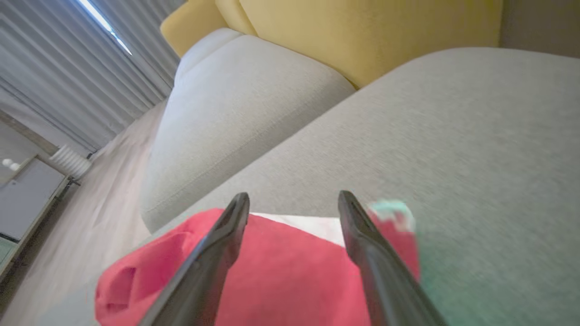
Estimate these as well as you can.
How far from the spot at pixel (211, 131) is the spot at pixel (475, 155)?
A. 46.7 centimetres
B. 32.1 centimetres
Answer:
A
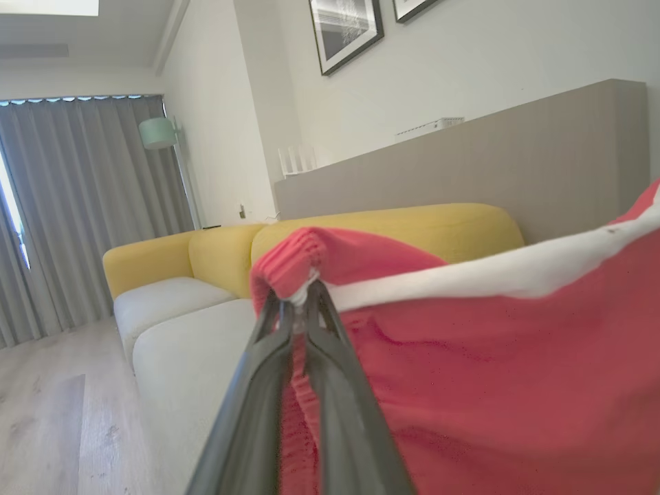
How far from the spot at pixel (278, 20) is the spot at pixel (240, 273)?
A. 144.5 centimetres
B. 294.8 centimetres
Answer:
A
